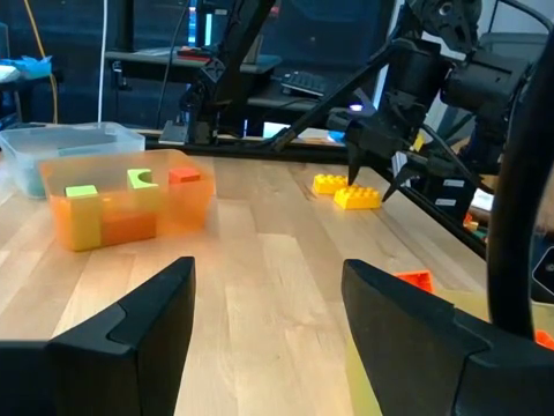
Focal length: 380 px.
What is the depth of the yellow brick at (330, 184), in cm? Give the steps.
Actual size ≈ 5.3 cm
Edge pixels: (313, 184), (346, 184)
Size in pixels = 346 - 313 = 33 px
Depth = focal length * actual size / size in pixels = 380 * 5.3 / 33 = 61.0 cm
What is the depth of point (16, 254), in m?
0.386
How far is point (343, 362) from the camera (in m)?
0.293
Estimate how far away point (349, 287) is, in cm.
10.2
